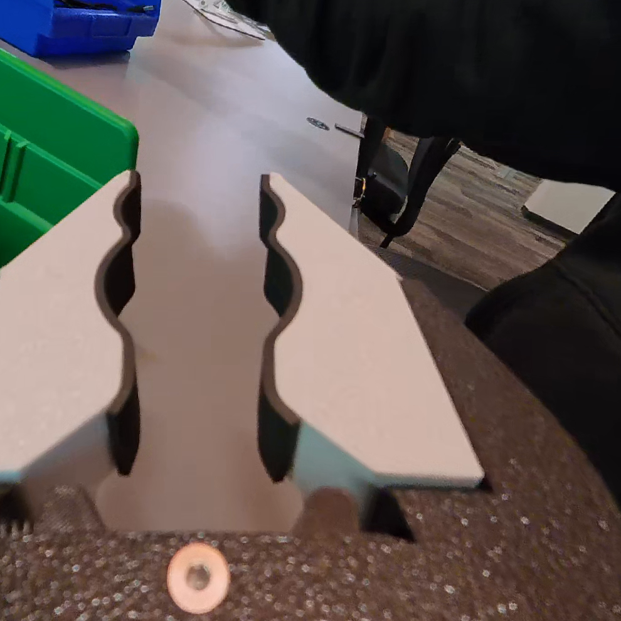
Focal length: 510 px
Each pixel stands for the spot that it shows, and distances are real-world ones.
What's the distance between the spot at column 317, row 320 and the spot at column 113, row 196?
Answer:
5.8 cm
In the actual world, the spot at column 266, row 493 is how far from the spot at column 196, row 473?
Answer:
2.8 cm
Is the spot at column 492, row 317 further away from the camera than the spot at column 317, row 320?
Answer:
yep
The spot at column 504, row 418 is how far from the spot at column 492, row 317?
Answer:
28.0 cm
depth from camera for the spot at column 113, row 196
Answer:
10.9 cm
